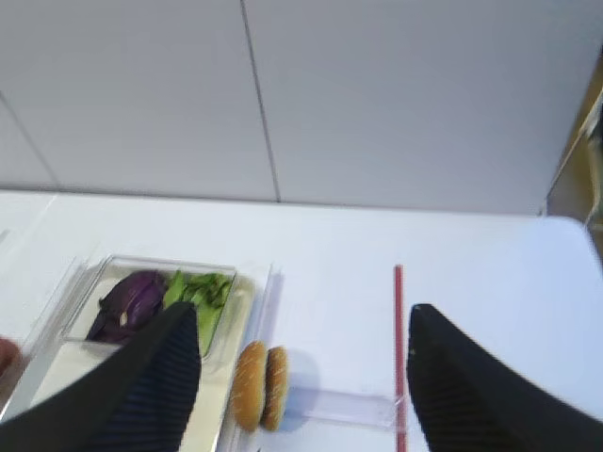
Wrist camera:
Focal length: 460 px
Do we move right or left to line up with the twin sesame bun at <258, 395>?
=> Left, as far as I can tell.
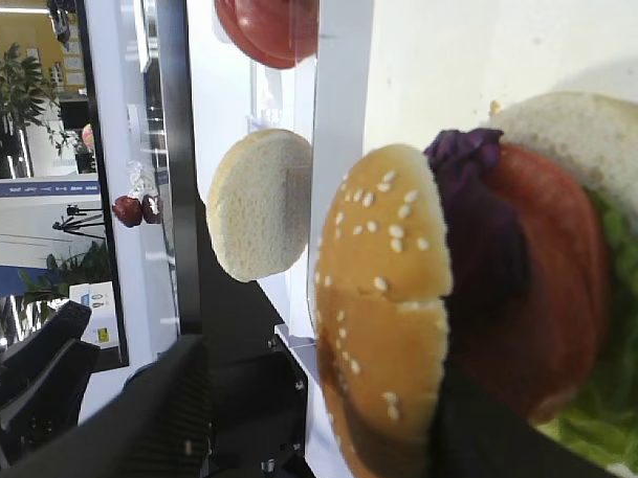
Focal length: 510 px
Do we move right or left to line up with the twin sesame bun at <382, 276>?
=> Right, as far as I can tell.
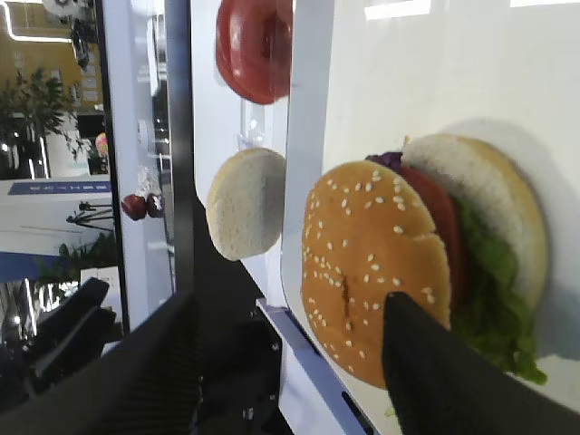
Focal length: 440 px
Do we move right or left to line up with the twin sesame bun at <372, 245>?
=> Right, as far as I can tell.
